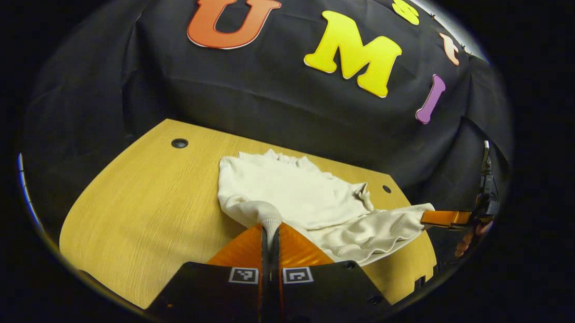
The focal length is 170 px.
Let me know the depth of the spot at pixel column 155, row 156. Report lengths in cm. 32.5 cm
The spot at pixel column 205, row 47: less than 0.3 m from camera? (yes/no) No
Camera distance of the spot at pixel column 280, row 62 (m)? 0.428 m
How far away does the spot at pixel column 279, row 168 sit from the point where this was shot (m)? 0.448 m
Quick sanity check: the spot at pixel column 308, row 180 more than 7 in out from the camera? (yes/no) Yes
